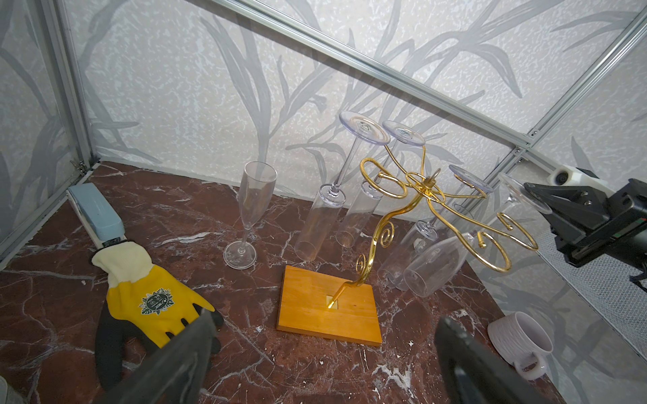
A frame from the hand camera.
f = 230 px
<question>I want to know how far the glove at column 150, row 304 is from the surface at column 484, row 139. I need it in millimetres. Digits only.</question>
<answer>950</answer>
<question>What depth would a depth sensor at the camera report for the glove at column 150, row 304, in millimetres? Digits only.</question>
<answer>339</answer>
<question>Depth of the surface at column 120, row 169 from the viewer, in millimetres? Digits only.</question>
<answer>523</answer>
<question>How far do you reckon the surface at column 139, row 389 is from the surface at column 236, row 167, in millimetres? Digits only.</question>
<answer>630</answer>
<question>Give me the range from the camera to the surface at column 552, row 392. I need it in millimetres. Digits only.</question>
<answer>547</answer>
